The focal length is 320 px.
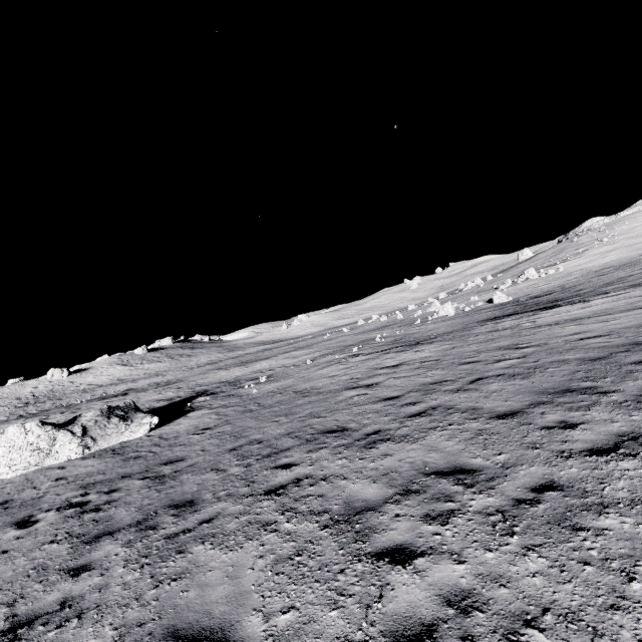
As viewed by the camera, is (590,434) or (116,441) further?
(116,441)

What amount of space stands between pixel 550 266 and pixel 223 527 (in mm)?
57775

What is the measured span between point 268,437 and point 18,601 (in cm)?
610

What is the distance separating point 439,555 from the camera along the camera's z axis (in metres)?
3.88

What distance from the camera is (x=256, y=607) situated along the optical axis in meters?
3.89

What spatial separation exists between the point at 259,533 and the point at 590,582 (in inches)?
173

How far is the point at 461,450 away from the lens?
6.09 m

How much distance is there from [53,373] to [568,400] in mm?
86867

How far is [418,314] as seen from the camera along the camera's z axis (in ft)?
158

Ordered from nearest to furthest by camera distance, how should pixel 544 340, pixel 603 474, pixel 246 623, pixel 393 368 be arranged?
1. pixel 246 623
2. pixel 603 474
3. pixel 544 340
4. pixel 393 368

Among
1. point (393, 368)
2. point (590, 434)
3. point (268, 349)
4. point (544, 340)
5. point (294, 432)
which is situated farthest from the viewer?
point (268, 349)

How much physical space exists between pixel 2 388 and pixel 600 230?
11877 cm

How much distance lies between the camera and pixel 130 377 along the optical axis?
62.7m

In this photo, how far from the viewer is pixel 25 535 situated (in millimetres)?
8094

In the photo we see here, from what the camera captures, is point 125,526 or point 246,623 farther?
point 125,526

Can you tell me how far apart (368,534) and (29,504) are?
12120 millimetres

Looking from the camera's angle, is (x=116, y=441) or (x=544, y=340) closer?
(x=544, y=340)

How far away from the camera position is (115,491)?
9.45 meters

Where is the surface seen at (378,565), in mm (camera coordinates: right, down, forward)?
(717, 3038, 3992)

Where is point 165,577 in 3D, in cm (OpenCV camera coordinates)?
(-239, 393, 493)

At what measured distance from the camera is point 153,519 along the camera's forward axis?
6.98 metres

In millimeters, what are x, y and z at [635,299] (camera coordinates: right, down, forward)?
(15721, -1078, 16047)

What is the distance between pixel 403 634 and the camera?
3.09m
